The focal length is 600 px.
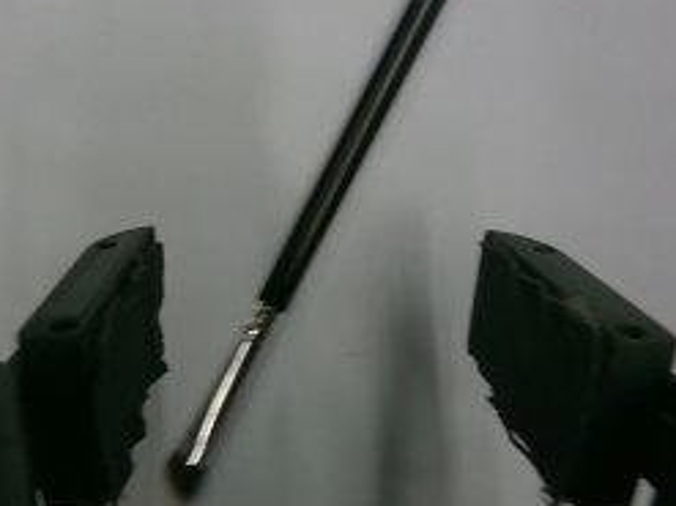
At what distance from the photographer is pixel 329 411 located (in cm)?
13.8

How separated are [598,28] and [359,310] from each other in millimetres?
80

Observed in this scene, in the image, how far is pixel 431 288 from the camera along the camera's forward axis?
5.41 inches

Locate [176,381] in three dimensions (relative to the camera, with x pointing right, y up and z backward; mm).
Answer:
(-39, -31, -140)

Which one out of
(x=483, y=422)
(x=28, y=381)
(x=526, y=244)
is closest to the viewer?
(x=28, y=381)

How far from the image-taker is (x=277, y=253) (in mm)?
139

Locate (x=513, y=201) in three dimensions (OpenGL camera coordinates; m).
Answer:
(0.038, 0.011, -0.137)

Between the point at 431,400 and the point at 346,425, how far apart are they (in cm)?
2.0

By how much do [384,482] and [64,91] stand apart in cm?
12.3

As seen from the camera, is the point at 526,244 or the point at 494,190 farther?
the point at 494,190

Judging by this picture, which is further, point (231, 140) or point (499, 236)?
point (231, 140)

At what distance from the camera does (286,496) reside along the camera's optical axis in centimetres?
13.8

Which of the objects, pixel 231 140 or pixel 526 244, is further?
pixel 231 140

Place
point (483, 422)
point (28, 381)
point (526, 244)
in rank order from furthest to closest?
point (483, 422) > point (526, 244) > point (28, 381)

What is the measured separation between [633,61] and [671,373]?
8.7 cm

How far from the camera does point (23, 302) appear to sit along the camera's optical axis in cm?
14.3

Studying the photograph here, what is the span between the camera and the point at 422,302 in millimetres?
137

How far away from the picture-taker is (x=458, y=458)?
0.136 meters

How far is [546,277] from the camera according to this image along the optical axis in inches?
3.40

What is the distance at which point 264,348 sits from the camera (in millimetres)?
139

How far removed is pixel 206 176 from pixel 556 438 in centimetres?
9.5

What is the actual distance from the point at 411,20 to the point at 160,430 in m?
0.112

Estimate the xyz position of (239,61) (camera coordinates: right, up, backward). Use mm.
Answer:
(-24, 46, -141)
